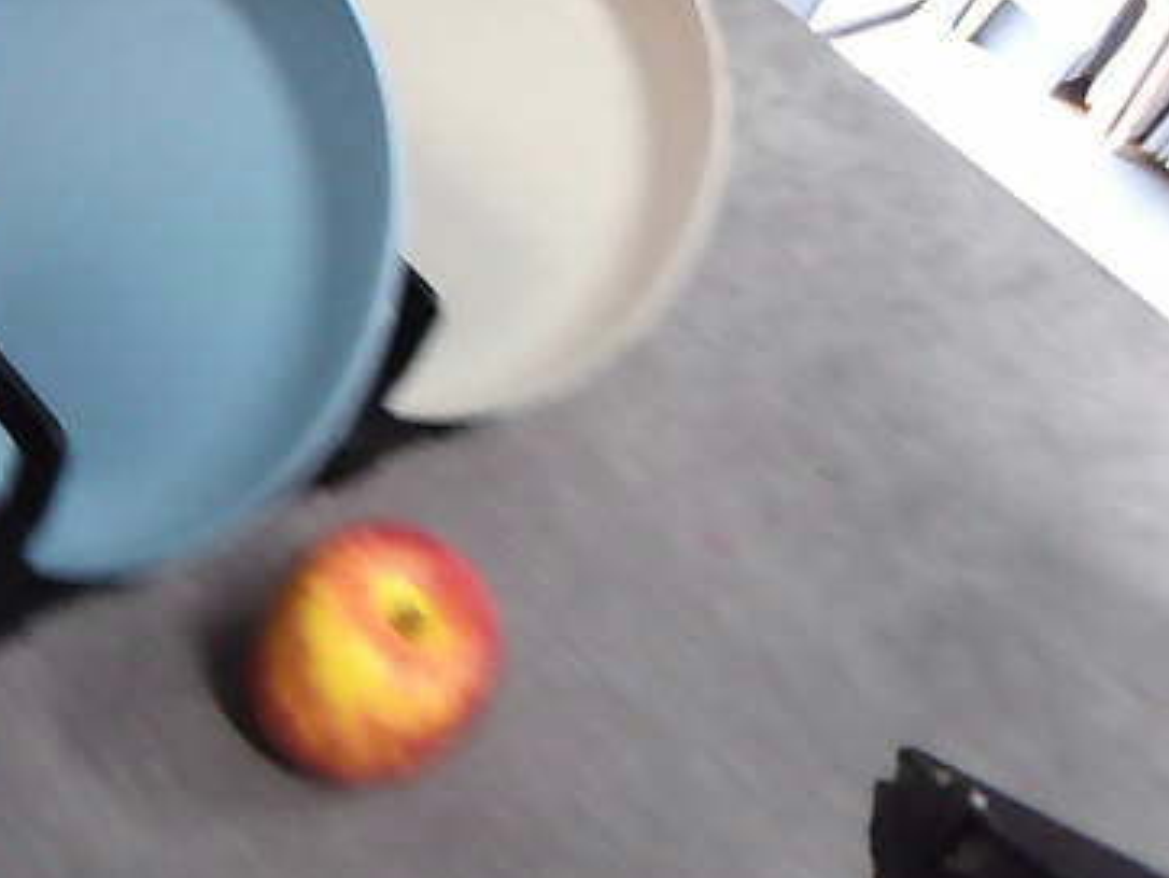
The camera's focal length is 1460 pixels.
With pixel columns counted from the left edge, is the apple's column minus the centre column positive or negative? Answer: negative
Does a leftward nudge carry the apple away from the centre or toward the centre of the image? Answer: away from the centre
